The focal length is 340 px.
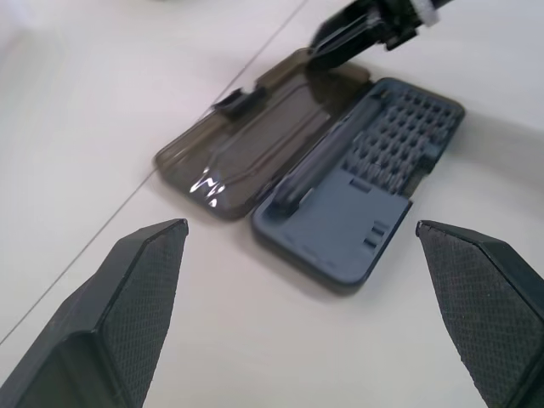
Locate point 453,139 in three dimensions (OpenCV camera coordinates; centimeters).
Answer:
(14.9, -5.4, 27.5)

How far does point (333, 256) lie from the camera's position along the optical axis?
0.192 m

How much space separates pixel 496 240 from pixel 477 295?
14mm

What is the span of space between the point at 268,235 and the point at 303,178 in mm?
44

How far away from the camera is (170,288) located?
0.286ft

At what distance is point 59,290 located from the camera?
200mm

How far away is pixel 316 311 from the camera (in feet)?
0.624

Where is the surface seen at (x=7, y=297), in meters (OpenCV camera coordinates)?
(-0.158, 0.055, 0.197)

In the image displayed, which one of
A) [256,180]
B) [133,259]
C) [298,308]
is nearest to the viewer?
[133,259]

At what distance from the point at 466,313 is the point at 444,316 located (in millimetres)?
11

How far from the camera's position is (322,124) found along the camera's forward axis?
27.0 centimetres

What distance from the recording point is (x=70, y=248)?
0.216 meters

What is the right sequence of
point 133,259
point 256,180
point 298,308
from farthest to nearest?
point 256,180 > point 298,308 > point 133,259

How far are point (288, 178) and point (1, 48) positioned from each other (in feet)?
1.144

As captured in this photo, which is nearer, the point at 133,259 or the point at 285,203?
the point at 133,259

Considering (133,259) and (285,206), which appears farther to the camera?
(285,206)

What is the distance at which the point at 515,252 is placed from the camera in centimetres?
7.3

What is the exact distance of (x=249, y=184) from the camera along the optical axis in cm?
23.5

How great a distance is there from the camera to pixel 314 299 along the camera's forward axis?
19.4 cm

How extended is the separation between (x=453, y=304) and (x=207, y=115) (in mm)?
242

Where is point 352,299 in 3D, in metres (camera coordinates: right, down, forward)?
(0.046, 0.055, 0.194)

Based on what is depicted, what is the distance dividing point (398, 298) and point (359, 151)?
10.4cm

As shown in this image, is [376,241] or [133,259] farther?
[376,241]
